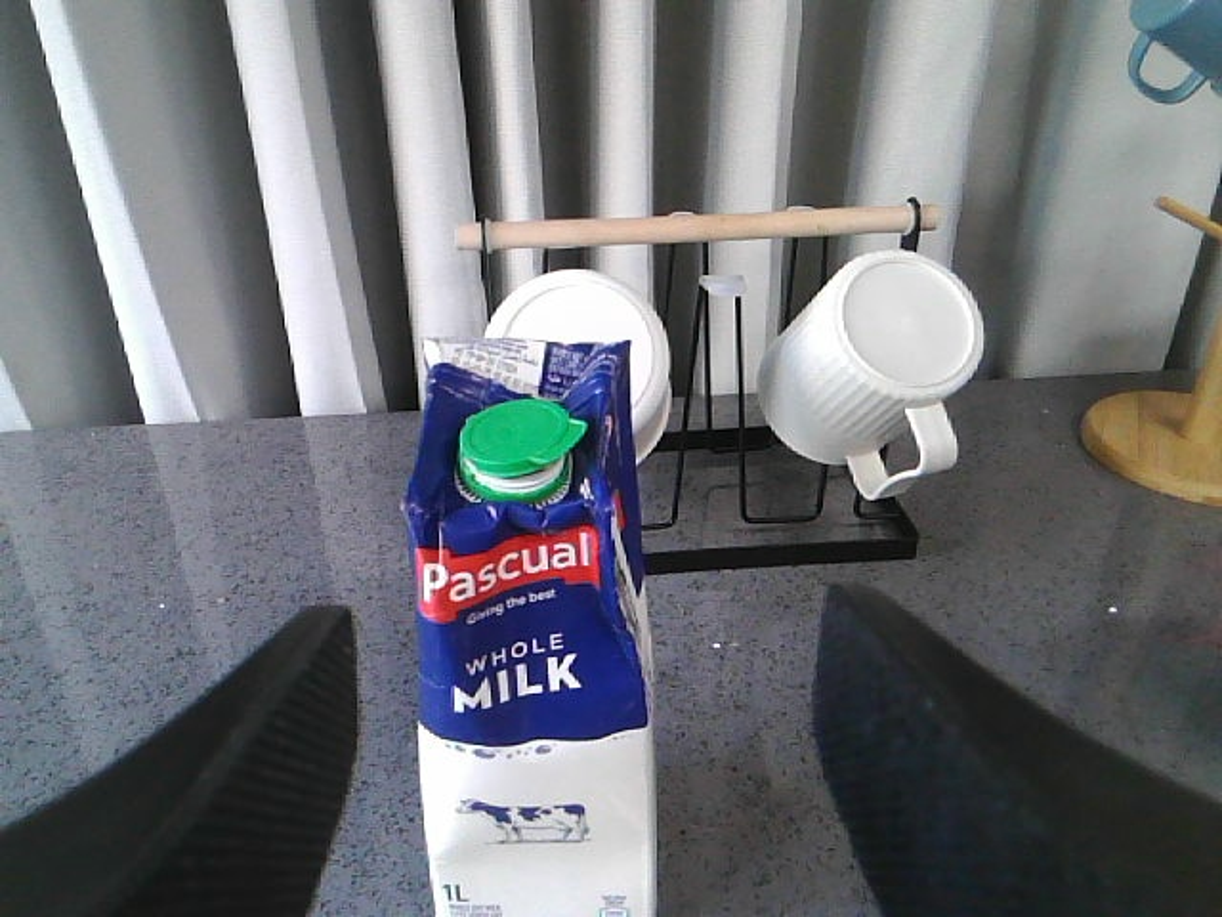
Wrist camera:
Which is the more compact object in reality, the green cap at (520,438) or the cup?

The green cap.

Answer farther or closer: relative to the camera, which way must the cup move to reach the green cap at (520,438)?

Closer.

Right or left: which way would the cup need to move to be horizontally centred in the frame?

Left.

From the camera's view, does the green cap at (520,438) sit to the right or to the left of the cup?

Left.

